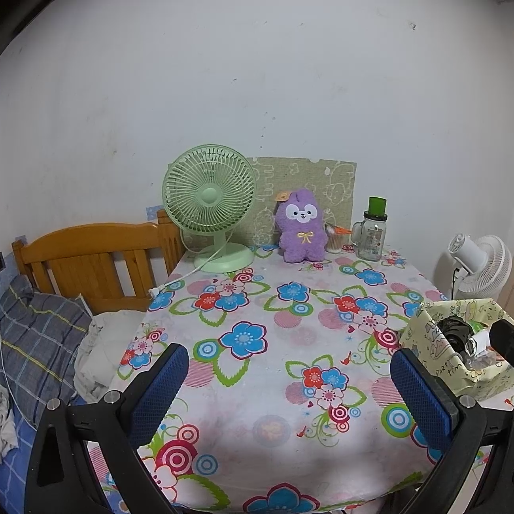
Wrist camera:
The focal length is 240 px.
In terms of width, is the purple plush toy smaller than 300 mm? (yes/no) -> yes
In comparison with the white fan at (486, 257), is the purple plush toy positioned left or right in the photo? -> left
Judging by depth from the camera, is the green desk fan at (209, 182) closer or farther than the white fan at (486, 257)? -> closer
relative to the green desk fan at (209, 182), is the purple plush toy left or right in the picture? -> right
